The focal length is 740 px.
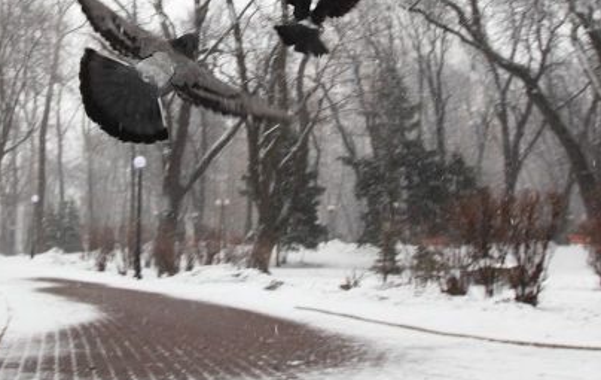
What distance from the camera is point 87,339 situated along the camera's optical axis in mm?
9123

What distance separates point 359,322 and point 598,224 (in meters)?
4.12

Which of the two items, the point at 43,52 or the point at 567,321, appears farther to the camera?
the point at 567,321

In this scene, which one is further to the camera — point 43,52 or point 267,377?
point 267,377

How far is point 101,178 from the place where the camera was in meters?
66.0

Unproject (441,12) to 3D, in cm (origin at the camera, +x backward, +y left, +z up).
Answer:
(-2273, -425, 538)

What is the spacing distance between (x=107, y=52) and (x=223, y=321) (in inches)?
419

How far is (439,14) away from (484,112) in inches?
844

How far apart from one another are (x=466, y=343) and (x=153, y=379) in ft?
13.4

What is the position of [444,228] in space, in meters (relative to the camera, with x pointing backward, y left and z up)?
(-15.87, -2.98, -0.80)

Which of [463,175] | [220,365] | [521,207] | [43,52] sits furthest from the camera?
[463,175]

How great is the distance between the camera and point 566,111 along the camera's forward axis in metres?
43.9

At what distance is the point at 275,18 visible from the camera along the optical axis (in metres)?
1.62

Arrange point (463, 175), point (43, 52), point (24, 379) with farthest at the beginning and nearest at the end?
point (463, 175) > point (24, 379) > point (43, 52)

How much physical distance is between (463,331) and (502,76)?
1248 inches

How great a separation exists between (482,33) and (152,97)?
22331 mm

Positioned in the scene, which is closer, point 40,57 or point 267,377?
point 40,57

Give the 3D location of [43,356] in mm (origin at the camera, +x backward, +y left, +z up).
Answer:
(-7526, 2651, -1727)

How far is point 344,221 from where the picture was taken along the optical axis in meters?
78.7

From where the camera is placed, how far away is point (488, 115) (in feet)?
142

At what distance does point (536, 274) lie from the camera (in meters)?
11.7

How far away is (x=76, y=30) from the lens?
1606 mm

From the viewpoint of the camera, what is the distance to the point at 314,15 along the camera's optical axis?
1565 millimetres
